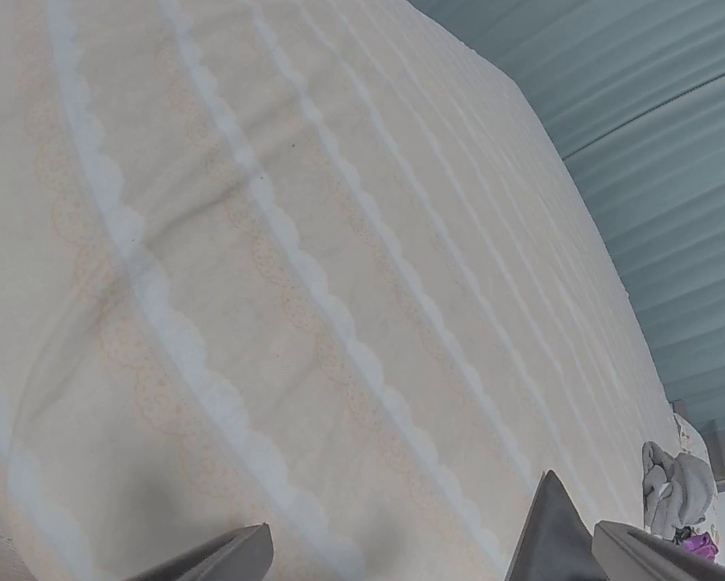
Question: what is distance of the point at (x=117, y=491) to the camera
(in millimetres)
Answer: I'd estimate 95 millimetres.

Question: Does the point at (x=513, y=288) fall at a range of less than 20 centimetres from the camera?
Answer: No

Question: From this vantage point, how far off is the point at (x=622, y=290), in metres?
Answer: It's roughly 0.98 metres from the lens.

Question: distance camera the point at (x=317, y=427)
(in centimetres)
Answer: Its depth is about 15 centimetres.

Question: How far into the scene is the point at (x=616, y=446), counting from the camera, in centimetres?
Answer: About 39 centimetres.

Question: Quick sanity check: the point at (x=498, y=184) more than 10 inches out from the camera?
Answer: Yes

